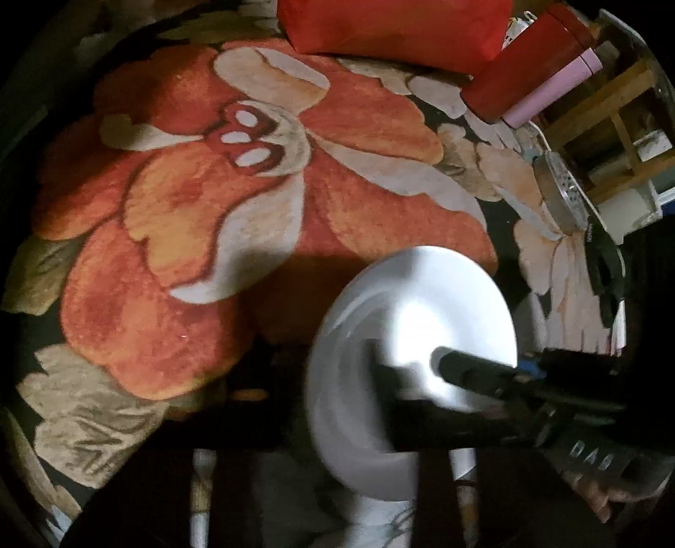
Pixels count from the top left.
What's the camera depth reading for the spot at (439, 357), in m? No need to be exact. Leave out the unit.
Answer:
0.14
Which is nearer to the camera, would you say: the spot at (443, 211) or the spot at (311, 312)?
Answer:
spot at (311, 312)
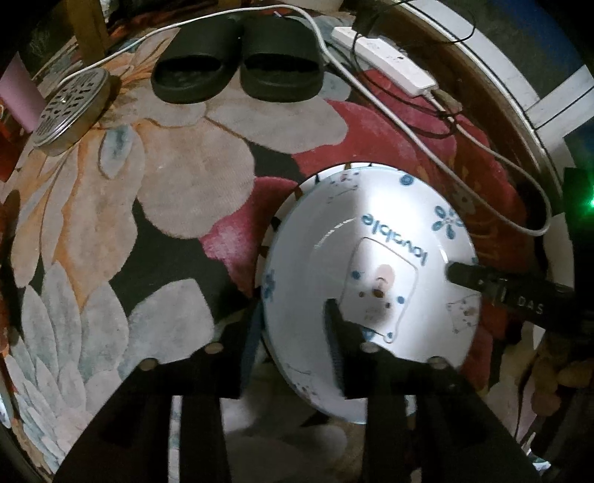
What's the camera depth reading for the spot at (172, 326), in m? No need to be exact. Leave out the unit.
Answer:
0.15
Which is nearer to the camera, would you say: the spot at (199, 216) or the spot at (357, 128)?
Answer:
spot at (199, 216)
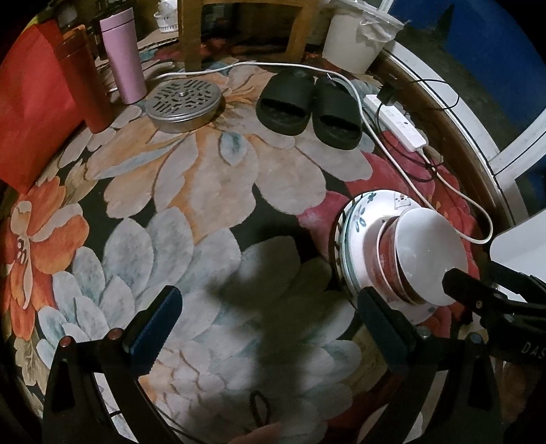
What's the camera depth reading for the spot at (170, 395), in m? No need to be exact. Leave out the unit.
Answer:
0.17
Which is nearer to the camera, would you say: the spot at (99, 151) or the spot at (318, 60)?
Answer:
spot at (99, 151)
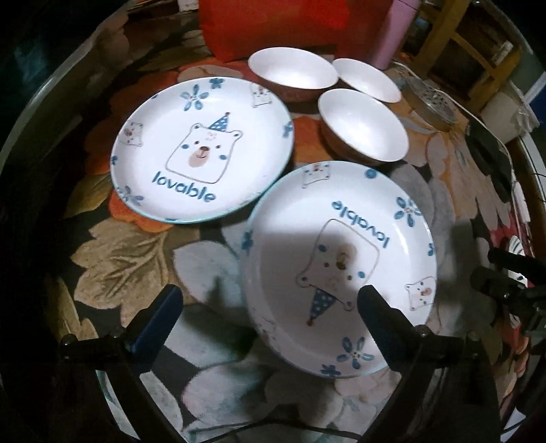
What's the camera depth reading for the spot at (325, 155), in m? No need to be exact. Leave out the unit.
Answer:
0.22
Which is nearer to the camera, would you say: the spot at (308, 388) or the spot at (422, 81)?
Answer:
spot at (308, 388)
